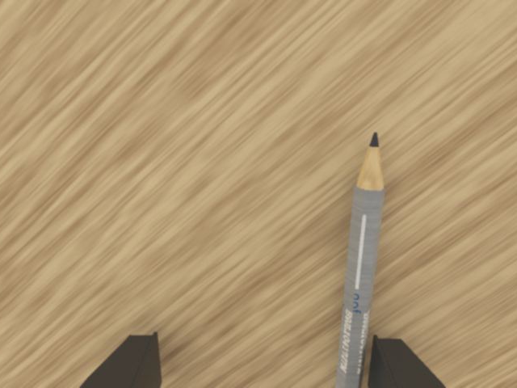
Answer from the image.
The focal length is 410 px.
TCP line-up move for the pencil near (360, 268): right 24 millimeters, then up 31 millimeters
